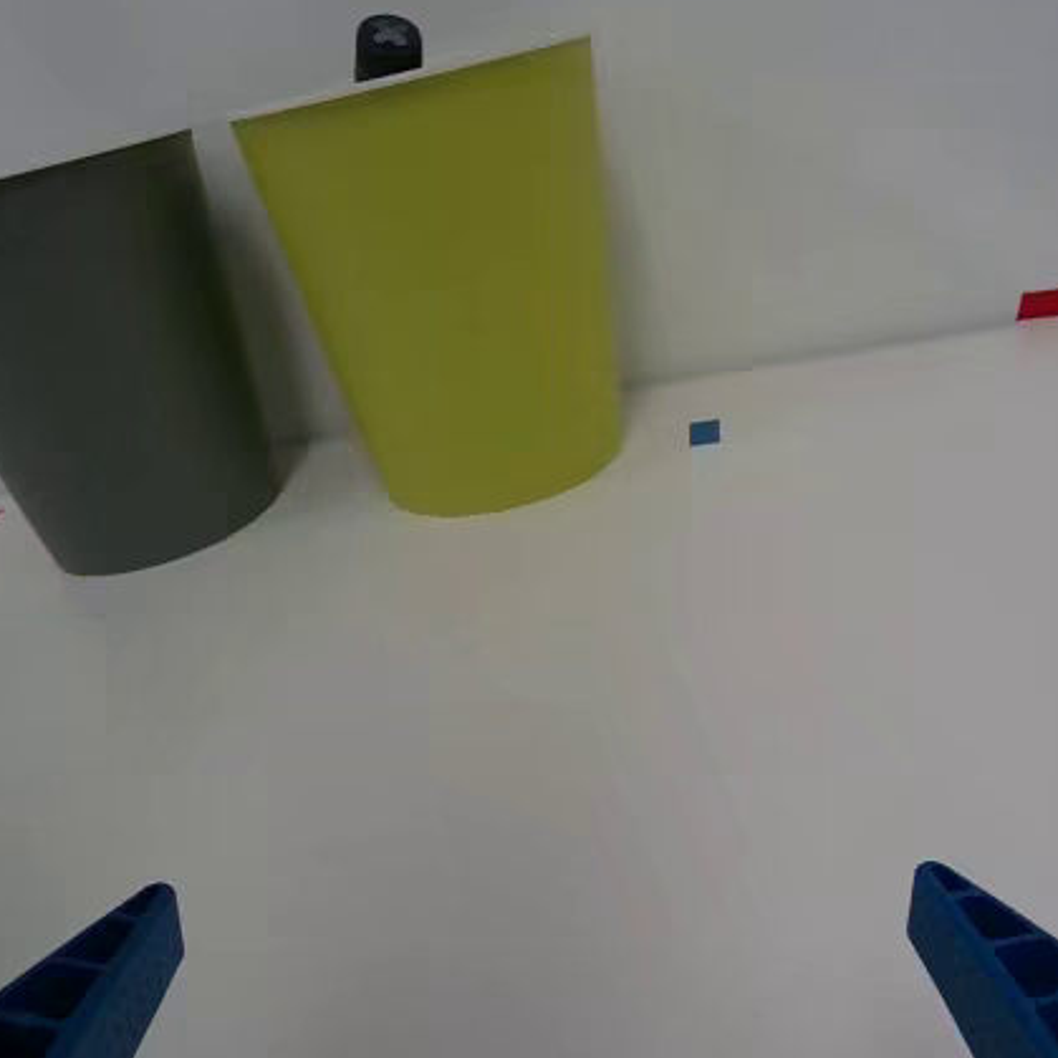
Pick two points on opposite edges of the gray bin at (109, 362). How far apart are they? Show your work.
Real span ≈ 23.1 cm
Edge pixels: (42, 169), (149, 566)
Apparent span = sqrt((149 - 42)^2 + (566 - 169)^2) = 411 px
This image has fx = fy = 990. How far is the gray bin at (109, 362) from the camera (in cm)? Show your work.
Distance = focal length * real span / apparent span = 990 * 23.1 / 411 = 55.6 cm
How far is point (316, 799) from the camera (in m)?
0.38
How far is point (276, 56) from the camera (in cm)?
61.4
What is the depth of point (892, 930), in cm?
28.0
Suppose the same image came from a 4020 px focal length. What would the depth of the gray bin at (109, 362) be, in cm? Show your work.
Distance = focal length * real span / apparent span = 4020 * 23.1 / 411 = 225.9 cm
